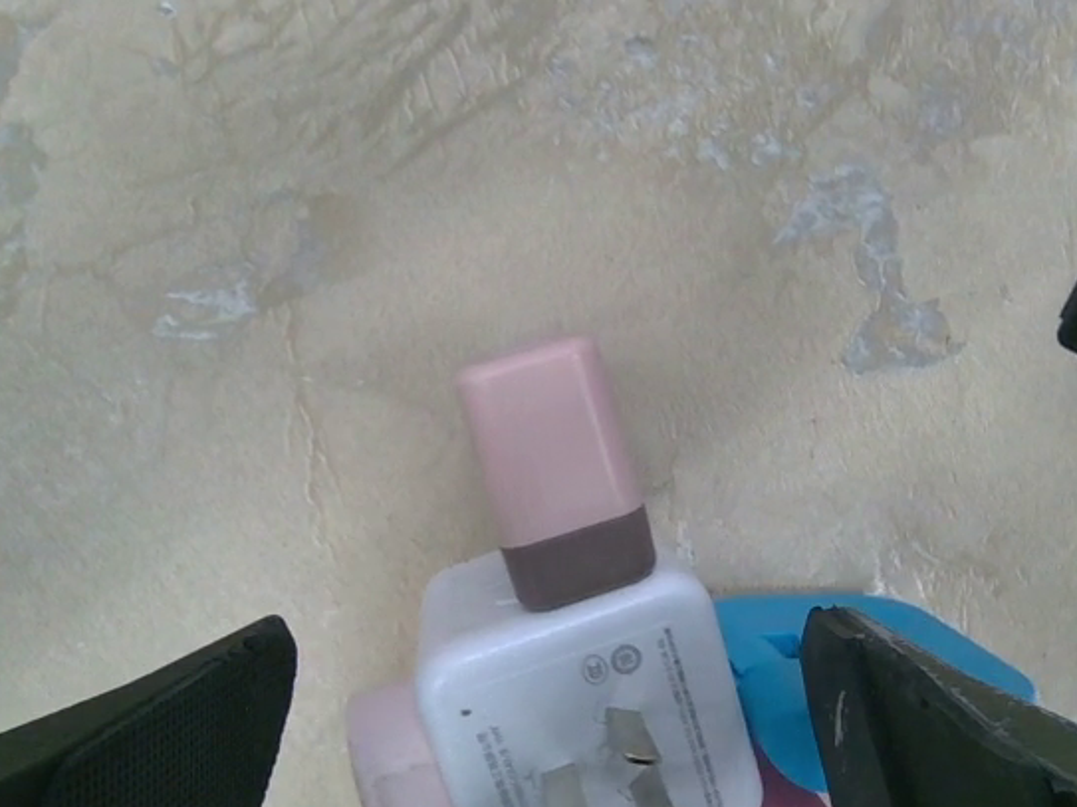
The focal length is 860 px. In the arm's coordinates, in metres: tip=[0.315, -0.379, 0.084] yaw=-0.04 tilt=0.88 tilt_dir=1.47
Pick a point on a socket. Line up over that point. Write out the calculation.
Socket: pixel (594, 744)
Where the gripper would land: (559, 620)
Gap right in the image ≈ 0.007 m
Gap up in the image ≈ -0.023 m
Image right, in the arm's axes = (cos(yaw), sin(yaw)) = (cos(-0.04), sin(-0.04)) = (0.999, -0.040)
Image up, in the arm's axes = (-sin(yaw), cos(yaw)) = (0.040, 0.999)
Move = gap right × image right + gap up × image up = 0.007 × (0.999, -0.040) + (-0.023) × (0.040, 0.999) = (0.006, -0.023) m
New position = tip + move = (0.315, -0.379) + (0.006, -0.023) = (0.321, -0.402) m
Length of the move = √(0.006² + (-0.023)²) = 0.024 m
Already lined up (within 0.02 m)? 0.024 ≥ 0.02, so no
